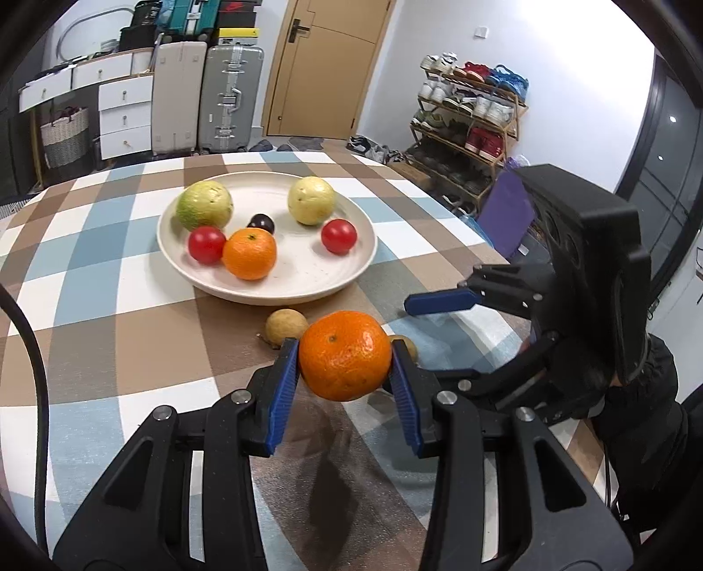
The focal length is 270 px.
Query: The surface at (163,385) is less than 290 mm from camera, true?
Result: yes
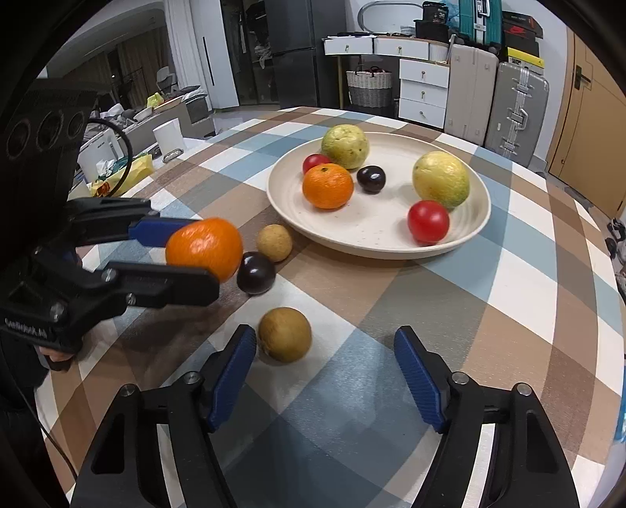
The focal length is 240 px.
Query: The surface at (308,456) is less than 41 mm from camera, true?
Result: no
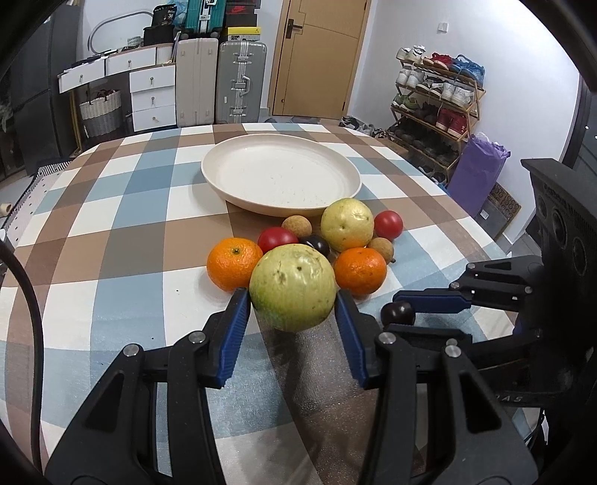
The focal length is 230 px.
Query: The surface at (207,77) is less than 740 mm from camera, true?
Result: no
